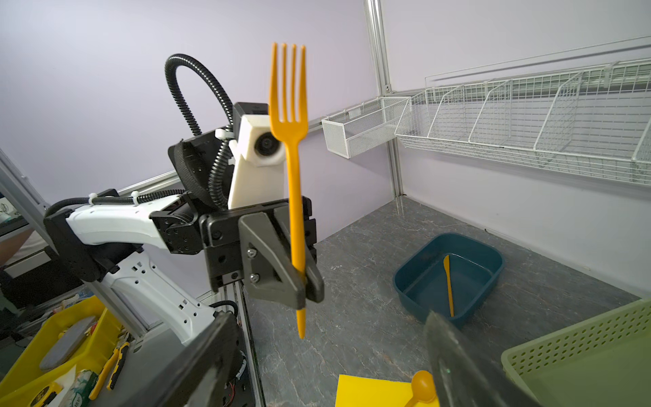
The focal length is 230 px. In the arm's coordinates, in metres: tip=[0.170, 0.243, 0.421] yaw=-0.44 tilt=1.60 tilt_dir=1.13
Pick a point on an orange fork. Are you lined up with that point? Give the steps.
Orange fork: at (294, 176)
Going straight down, the gripper lands: below the image
Offset right in the image ≈ -0.009 m
Offset up in the image ≈ 0.066 m
Image right, in the arm's axes = (cos(yaw), sin(yaw)) = (cos(-0.44), sin(-0.44)) = (0.905, -0.426)
Image up, in the arm's axes = (-sin(yaw), cos(yaw)) = (0.426, 0.905)
Move = offset right * image right + offset up * image up = -0.009 * (0.905, -0.426) + 0.066 * (0.426, 0.905) = (0.020, 0.064) m
New position = tip + move = (0.170, 0.243) + (0.020, 0.064) = (0.190, 0.307) m
Length of the move = sqrt(0.020^2 + 0.064^2) = 0.067 m
Lined up (within 0.02 m)? 0.067 >= 0.02, so no
